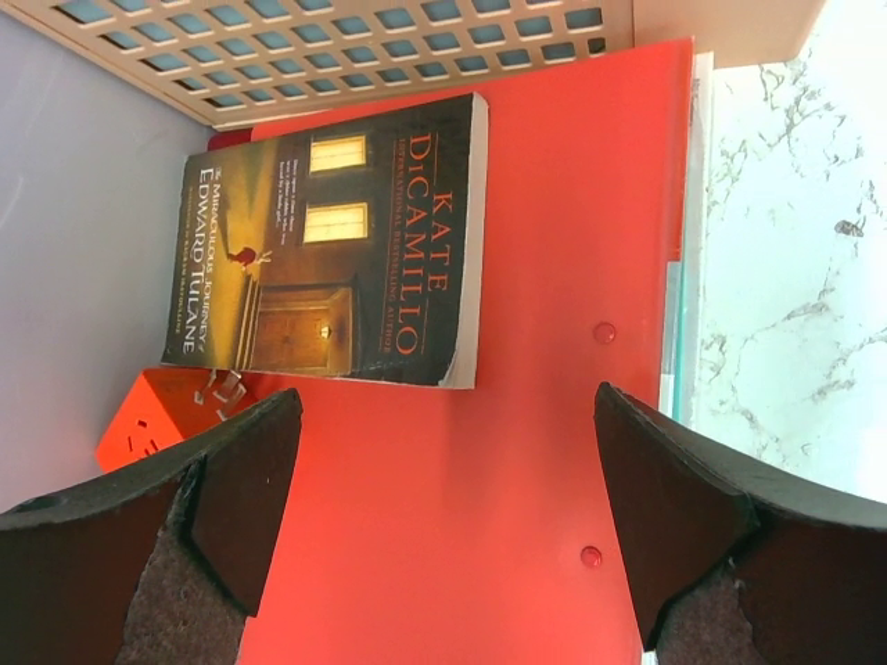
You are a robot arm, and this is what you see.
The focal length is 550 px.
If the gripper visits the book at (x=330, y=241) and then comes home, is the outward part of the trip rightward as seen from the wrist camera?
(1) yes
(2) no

2

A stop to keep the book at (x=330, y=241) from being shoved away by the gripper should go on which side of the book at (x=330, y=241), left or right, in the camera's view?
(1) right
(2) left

2

